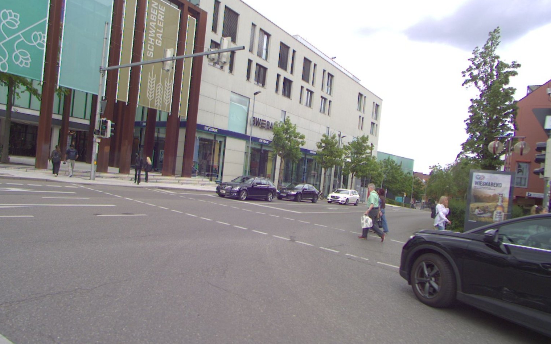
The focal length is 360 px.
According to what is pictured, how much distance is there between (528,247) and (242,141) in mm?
32839

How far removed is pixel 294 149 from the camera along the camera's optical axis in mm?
33540

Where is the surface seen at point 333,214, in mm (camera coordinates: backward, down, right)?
(-19103, 2156, 3015)

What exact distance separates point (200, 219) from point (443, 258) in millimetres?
7289

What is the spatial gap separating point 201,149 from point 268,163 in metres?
8.64

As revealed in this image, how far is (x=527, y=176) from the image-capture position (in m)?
33.1

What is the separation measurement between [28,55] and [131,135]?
7.11 metres

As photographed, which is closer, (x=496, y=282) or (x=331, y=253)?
(x=496, y=282)

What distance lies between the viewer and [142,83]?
78.8 feet

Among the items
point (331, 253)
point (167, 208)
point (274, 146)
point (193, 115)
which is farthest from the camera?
point (274, 146)

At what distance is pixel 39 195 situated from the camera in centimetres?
1106

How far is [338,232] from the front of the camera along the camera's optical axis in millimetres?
12071

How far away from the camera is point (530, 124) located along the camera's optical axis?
33.3m

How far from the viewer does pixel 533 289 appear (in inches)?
165

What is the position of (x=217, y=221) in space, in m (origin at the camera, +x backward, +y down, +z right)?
(-10.90, 1.46, -1.79)

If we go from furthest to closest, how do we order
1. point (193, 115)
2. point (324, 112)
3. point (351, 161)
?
point (351, 161)
point (324, 112)
point (193, 115)

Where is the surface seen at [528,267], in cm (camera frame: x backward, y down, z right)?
(-428, 106, 291)

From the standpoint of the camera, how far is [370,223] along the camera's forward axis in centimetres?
1081

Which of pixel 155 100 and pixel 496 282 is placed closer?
pixel 496 282

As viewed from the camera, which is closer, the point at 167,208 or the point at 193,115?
the point at 167,208

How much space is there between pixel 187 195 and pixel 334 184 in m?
38.8

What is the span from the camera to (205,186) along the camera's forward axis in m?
27.4

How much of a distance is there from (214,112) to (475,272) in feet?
97.9
